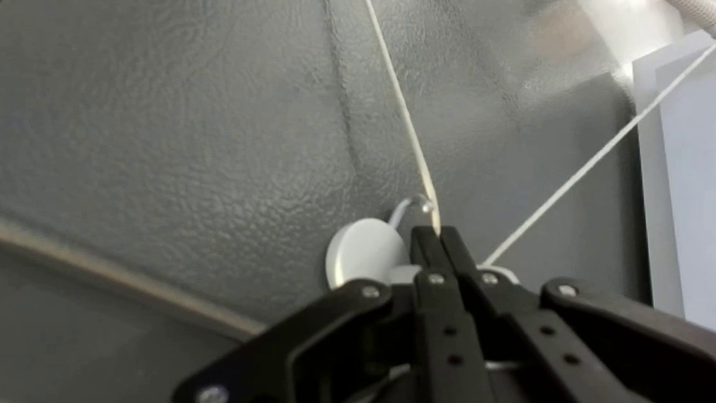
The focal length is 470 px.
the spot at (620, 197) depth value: 34 cm
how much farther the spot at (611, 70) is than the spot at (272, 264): 26 cm
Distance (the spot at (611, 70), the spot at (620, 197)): 13 cm
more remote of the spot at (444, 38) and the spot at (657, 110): the spot at (657, 110)
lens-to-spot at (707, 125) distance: 31 cm
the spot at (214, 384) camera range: 9 cm
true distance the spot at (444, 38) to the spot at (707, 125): 20 cm
